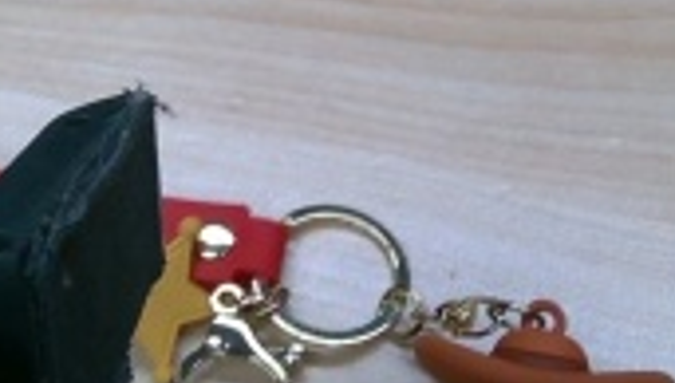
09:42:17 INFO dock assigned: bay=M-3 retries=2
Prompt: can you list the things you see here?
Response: keychain with charms, dark gripper finger, pale wood-look surface

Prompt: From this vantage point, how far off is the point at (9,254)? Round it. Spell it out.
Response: seven centimetres

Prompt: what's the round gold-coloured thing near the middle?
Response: it's a metal key ring.

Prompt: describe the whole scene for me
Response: a keychain with a red strap, a metal ring, a clasp and a few charms lies on a pale wood-grain surface. a dark, worn-looking gripper finger covers part of it on the left, and a brown hat-shaped piece is cut off at the bottom right. the picture is a bit blurry.

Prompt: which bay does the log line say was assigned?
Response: the log line says bay M-3 was assigned.

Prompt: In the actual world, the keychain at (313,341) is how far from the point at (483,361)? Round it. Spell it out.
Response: four centimetres

